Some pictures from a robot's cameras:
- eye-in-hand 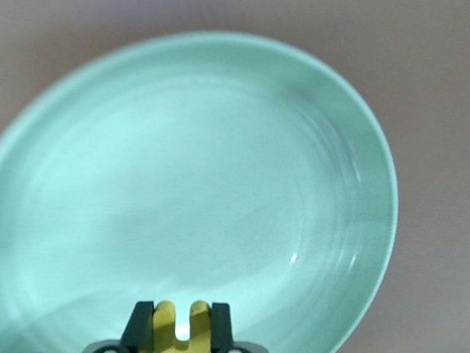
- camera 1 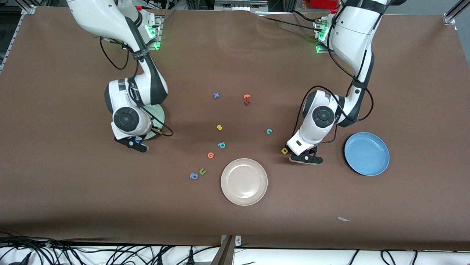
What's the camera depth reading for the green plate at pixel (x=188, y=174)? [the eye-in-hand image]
About 7.0 inches from the camera.
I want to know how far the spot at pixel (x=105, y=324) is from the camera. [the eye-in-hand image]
7.3 inches from the camera.
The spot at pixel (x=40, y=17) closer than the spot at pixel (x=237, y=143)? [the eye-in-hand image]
Yep
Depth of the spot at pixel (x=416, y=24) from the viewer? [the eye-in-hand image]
Close to 8.0 inches.
